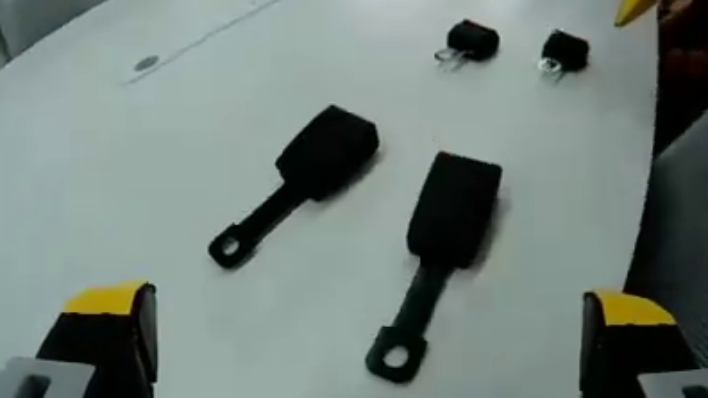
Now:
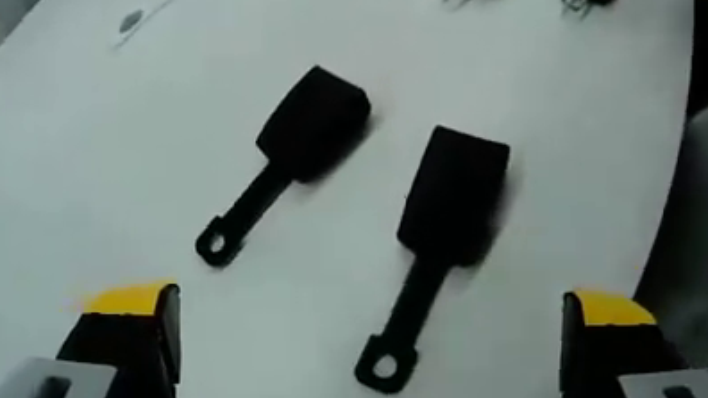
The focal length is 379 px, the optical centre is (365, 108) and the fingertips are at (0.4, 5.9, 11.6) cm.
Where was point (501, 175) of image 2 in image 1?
[495, 192]
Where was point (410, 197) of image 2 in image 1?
[417, 208]
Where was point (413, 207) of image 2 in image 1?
[420, 217]
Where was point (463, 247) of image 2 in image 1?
[464, 252]
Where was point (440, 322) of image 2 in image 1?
[446, 316]
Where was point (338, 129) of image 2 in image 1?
[349, 158]
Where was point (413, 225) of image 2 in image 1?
[420, 231]
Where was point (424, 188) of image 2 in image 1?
[429, 201]
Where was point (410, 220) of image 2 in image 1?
[417, 227]
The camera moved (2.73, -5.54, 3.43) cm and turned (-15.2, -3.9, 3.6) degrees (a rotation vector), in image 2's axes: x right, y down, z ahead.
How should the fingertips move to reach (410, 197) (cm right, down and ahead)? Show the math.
Same point in image 1: (417, 208)
Lens distortion: small
Corrected for the turn = (417, 208) rotated by (15.2, 3.9, -3.6) degrees = (445, 102)
Parallax in y = 102 - 197 = -95 px
Pixels from centre = 102 - 108 = -6 px
Depth = (focal length × move down - pixels from centre × move ahead) / parallax = (379 × (-5.54) - (-6) × 3.43) / (-95) = (-2099.66 - (-20.58)) / (-95) = -2079.08 / (-95) = 21.9 cm
Right of the camera = (x - centre x) × depth / focal length = (410 - 365) × 21.9 / 379 = 2.6 cm
Down from the camera = (y - centre y) × depth / focal length = (197 - 108) × 21.9 / 379 = 5.1 cm
Offset = (right, down, depth) - fingertips = (2.6, 5.1, 21.9) - (0.4, 5.9, 11.6) = (2.2, -0.8, 10.3) cm
Would the fingertips close on that exact spot? no
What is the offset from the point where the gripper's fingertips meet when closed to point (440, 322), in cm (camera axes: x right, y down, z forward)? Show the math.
Same point in image 1: (446, 316)
Lens distortion: noticeable, but triangulation still works here
Corrected for the turn = (446, 316) rotated by (15.2, 3.9, -3.6) degrees = (473, 196)
Parallax in y = 196 - 322 = -126 px
Pixels from centre = 196 - 108 = 88 px
Depth = (focal length × move down - pixels from centre × move ahead) / parallax = (379 × (-5.54) - 88 × 3.43) / (-126) = (-2099.66 - 301.84) / (-126) = -2401.5 / (-126) = 19.1 cm
Right of the camera ≈ 4.3 cm
Down from the camera ≈ 12.3 cm
Offset = (right, down, depth) - fingertips = (4.3, 12.3, 19.1) - (0.4, 5.9, 11.6) = (3.9, 6.4, 7.5) cm
Would the fingertips close on that exact spot? no
